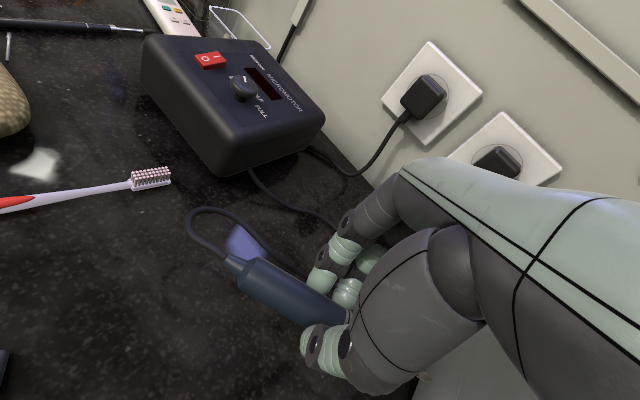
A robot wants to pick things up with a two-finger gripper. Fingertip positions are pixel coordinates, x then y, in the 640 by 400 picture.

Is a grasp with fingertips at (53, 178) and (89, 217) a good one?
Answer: No

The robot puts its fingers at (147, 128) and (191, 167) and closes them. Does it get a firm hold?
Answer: No

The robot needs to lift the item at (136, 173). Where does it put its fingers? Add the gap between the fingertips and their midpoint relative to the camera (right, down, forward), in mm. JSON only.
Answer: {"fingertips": [[142, 167], [155, 195]], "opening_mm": 31, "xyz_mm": [-147, -16, 255]}

